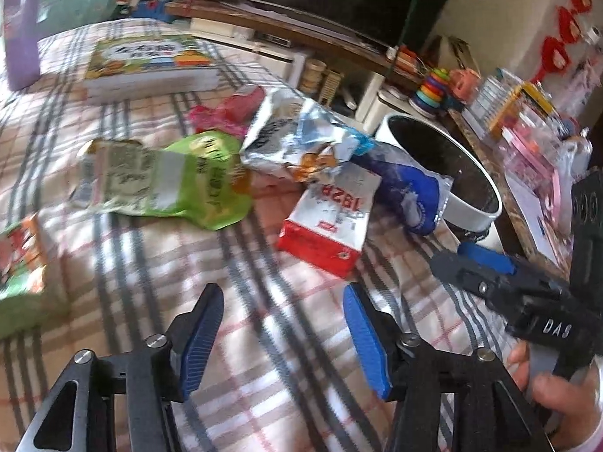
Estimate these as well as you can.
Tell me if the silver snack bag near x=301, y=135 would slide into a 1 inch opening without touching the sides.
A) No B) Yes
A
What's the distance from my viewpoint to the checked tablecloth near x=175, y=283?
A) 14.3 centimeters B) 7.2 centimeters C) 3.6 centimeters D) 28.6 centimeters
A
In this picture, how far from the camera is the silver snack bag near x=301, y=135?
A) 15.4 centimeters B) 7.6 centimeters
A
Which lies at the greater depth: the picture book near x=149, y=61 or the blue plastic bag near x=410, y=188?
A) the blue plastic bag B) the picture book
B
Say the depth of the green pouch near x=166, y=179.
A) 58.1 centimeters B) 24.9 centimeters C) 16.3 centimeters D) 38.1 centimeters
C
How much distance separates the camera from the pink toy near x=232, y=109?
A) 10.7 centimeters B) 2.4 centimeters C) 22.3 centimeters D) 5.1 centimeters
C
